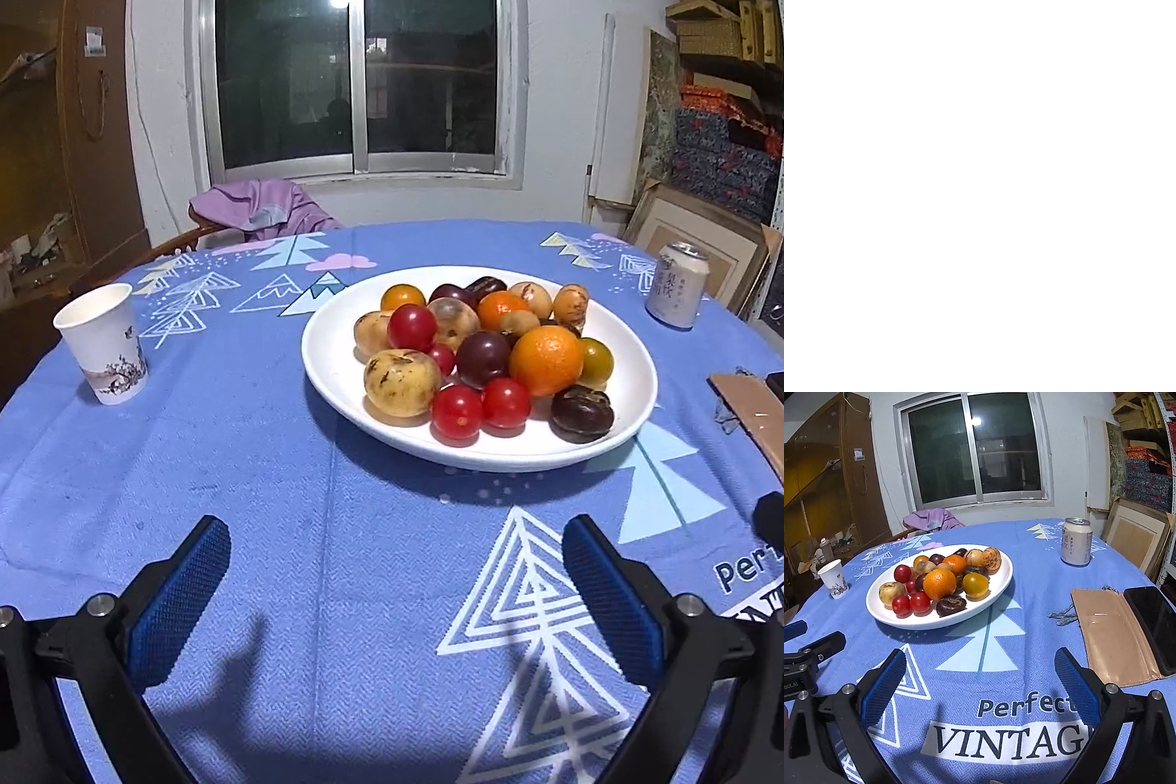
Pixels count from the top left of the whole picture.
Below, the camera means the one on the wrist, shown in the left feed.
Comparing the paper cup @ (104, 345) and the drink can @ (678, 285), the smaller distance from the camera belongs to the paper cup.
Out of the surface at (370, 643) and the dark wrinkled fruit @ (581, 412), closest to the camera is the surface at (370, 643).
Relative to the camera, the surface at (399, 238) sits at a depth of twenty-two inches.
The surface at (470, 492) is at a depth of eight inches.
The distance from the paper cup @ (104, 345) to the drink can @ (678, 285) is twenty-one inches.
In camera coordinates, the surface at (611, 130) has a depth of forty-five inches.
